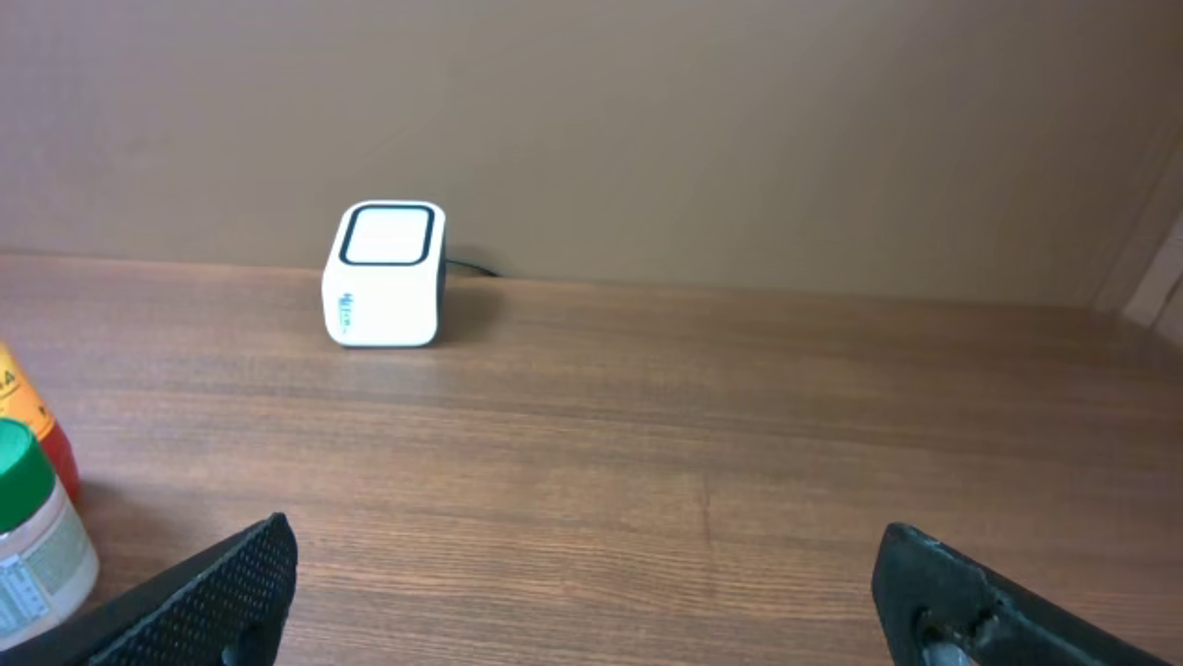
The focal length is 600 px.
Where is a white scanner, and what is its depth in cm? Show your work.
Pixel: (383, 271)
Endpoints: (324, 271), (442, 275)
Apparent size = √((442 − 324)² + (275 − 271)²) = 118 px
Physical size ≈ 9.3 cm
Depth = focal length × physical size / apparent size = 600 × 9.3 / 118 = 47.3 cm
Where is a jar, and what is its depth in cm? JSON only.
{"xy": [47, 552], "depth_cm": 23.7}
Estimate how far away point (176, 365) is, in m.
0.457
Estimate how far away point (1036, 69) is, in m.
0.525
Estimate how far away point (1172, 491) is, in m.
0.381
